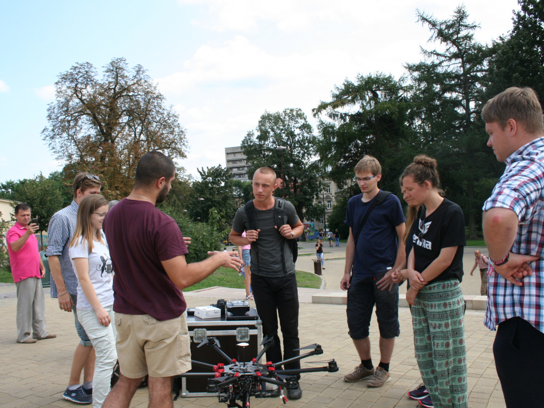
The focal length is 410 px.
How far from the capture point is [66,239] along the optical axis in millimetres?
4054

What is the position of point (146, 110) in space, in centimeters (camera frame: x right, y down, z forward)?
(-963, -715, 3185)

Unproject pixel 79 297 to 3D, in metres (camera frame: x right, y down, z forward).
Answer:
(-1.62, 0.79, 3.50)

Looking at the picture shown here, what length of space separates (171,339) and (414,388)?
8.52 feet

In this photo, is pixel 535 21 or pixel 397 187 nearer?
pixel 535 21

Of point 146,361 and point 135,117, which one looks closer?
point 146,361

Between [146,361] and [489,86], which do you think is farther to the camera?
[489,86]

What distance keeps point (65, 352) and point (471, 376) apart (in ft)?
17.0

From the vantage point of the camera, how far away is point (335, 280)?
16111mm

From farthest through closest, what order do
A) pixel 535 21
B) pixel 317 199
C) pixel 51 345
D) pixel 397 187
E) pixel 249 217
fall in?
1. pixel 317 199
2. pixel 397 187
3. pixel 535 21
4. pixel 51 345
5. pixel 249 217

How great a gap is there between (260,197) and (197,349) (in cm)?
161

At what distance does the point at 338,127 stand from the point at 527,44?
739 inches

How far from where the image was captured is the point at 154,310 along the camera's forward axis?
256cm

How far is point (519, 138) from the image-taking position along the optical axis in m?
1.93

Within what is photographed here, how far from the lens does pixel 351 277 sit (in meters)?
4.39

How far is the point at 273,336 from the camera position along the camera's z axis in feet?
13.0

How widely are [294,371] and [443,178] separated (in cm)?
3610

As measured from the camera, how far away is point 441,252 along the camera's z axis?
10.2 ft

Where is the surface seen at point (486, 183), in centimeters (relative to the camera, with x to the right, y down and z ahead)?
(1612, -152, 3115)

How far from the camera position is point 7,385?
4.50 metres

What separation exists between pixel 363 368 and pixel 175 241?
107 inches

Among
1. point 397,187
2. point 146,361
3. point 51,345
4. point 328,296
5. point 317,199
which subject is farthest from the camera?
point 317,199

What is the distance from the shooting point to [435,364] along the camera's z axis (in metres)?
3.17
